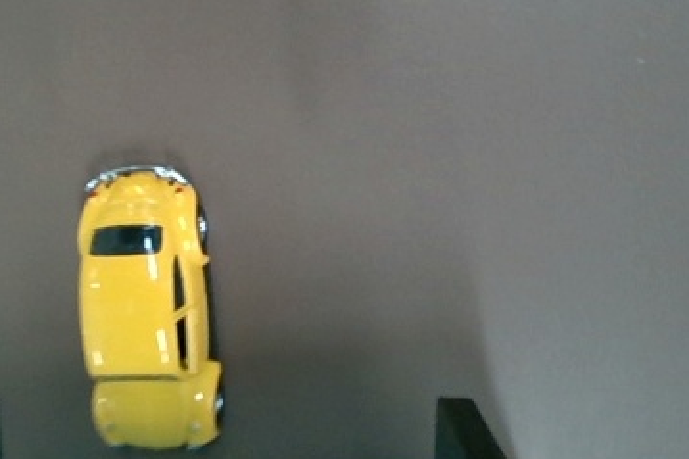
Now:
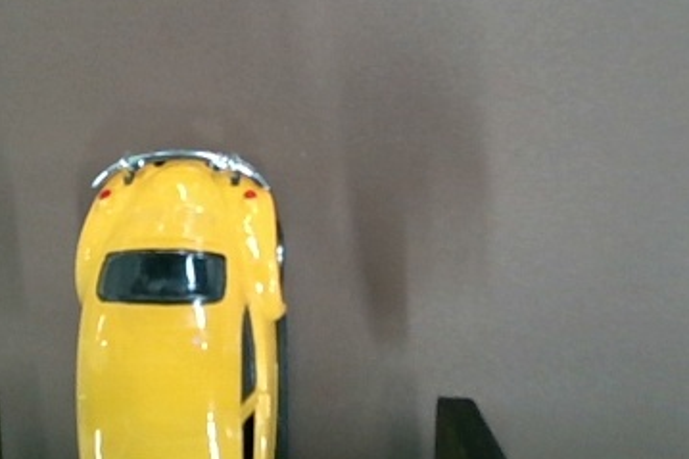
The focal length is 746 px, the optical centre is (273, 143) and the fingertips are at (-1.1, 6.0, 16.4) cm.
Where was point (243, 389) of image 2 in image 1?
[175, 303]
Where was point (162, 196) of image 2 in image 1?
[127, 194]
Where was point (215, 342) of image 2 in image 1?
[159, 278]
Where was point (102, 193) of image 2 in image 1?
[92, 193]
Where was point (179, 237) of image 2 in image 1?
[138, 217]
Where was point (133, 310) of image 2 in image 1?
[110, 260]
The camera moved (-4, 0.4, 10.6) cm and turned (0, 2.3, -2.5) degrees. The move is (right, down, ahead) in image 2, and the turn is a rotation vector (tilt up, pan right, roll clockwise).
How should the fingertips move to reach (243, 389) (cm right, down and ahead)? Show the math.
Same point in image 1: (175, 303)
Lens distortion: small
With the camera's turn undone = (175, 303) rotated by (0, -2.3, 2.5) degrees = (137, 299)
Parallax in x = 137 - 243 = -106 px
Pixels from centre = 137 - 273 = -136 px
Depth = (focal length × move right - pixels from centre × move ahead) / parallax = (746 × (-4) - (-136) × 10.6) / (-106) = (-2984 - (-1441.6)) / (-106) = -1542.4 / (-106) = 14.6 cm
Right of the camera = (x - centre x) × depth / focal length = (243 - 273) × 14.6 / 746 = -0.6 cm
Down from the camera = (y - centre y) × depth / focal length = (389 - 143) × 14.6 / 746 = 4.8 cm
Offset = (right, down, depth) - fingertips = (-0.6, 4.8, 14.6) - (-1.1, 6.0, 16.4) = (0.5, -1.2, -1.8) cm
Would closing now pinch that exact spot? maybe
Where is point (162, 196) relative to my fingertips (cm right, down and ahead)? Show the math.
Same point in image 1: (127, 194)
Lens distortion: small
With the camera's turn undone = (127, 194) rotated by (0, -2.3, 2.5) degrees = (94, 187)
Parallax in x = 94 - 162 = -68 px
Pixels from centre = 94 - 273 = -179 px
Depth = (focal length × move right - pixels from centre × move ahead) / parallax = (746 × (-4) - (-179) × 10.6) / (-68) = (-2984 - (-1897.4)) / (-68) = -1086.6 / (-68) = 16.0 cm
Right of the camera = (x - centre x) × depth / focal length = (162 - 273) × 16.0 / 746 = -2.4 cm
Down from the camera = (y - centre y) × depth / focal length = (196 - 143) × 16.0 / 746 = 1.1 cm
Offset = (right, down, depth) - fingertips = (-2.4, 1.1, 16.0) - (-1.1, 6.0, 16.4) = (-1.3, -4.9, -0.4) cm
Would closing now pinch that exact spot? no
